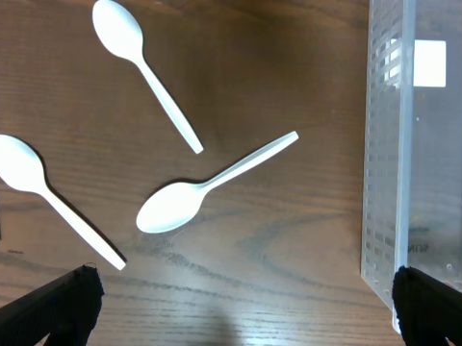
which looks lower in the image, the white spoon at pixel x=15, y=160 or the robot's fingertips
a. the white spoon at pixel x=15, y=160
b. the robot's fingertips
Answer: b
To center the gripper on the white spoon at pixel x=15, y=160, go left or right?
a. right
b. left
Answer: b
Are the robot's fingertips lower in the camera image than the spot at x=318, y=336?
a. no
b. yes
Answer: a
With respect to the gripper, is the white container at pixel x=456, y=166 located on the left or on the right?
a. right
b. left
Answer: a
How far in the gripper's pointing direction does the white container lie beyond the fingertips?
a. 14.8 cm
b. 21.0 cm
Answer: b
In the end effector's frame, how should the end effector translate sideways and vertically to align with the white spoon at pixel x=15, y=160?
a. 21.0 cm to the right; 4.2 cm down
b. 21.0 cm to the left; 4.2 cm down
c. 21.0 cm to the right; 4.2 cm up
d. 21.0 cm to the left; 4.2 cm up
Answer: b
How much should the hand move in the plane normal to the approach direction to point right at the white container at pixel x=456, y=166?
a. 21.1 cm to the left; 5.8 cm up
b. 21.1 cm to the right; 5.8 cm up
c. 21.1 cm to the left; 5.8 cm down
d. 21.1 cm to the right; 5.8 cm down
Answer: d
